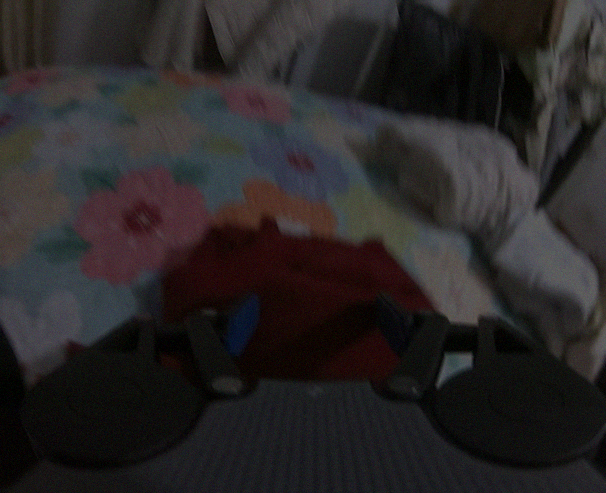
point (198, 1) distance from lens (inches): 23.6
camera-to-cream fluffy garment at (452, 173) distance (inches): 15.0
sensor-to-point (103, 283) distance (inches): 8.9
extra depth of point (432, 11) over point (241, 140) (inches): 13.0
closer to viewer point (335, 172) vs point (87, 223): point (87, 223)
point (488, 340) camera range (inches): 2.9
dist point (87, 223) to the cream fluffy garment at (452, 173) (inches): 18.3
